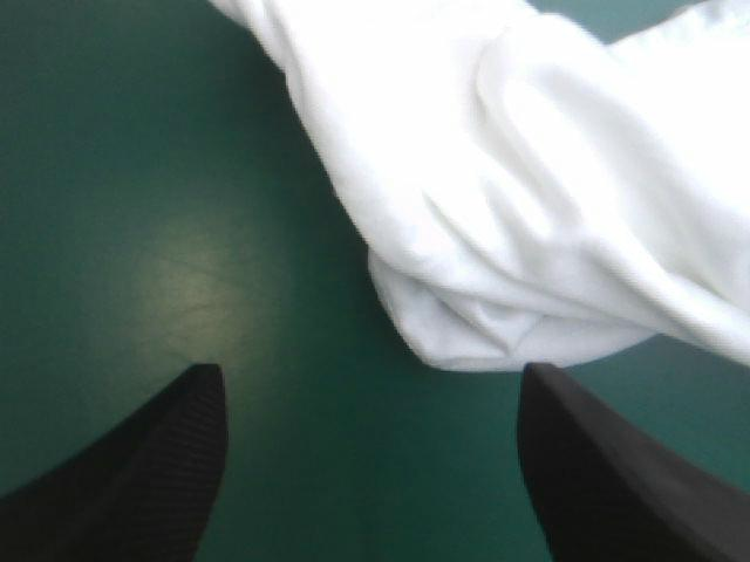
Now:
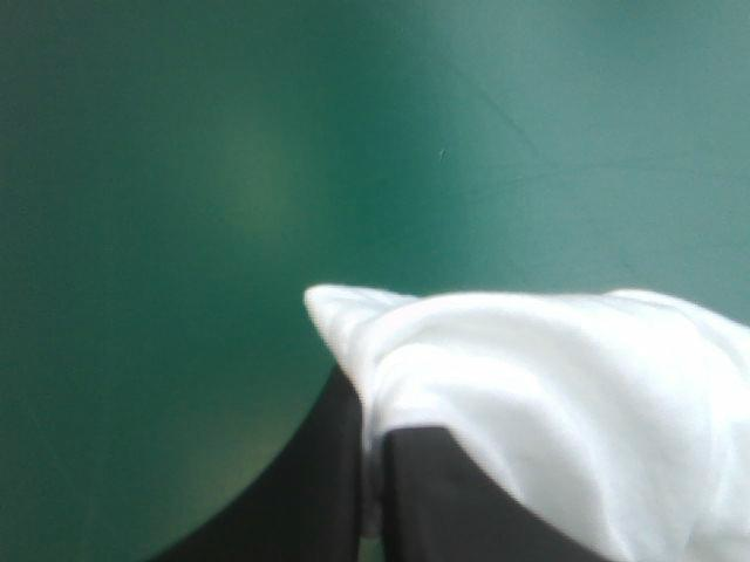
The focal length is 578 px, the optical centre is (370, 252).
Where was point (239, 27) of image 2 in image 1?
out of view
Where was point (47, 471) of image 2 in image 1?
out of view
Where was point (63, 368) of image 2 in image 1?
out of view
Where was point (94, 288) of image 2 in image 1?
out of view
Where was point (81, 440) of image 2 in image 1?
out of view
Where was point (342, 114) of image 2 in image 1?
out of view
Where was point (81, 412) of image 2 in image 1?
out of view
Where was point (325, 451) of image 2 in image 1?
on the gripper
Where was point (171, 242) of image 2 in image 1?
out of view
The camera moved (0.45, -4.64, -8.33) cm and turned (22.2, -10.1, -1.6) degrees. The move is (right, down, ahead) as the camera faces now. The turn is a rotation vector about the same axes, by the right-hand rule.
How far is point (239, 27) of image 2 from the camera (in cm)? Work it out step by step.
In image 1: out of view, so can't triangulate
Estimated depth ≈ 35.2 cm
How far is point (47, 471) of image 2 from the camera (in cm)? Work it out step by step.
In image 1: out of view, so can't triangulate
Estimated depth ≈ 29.6 cm
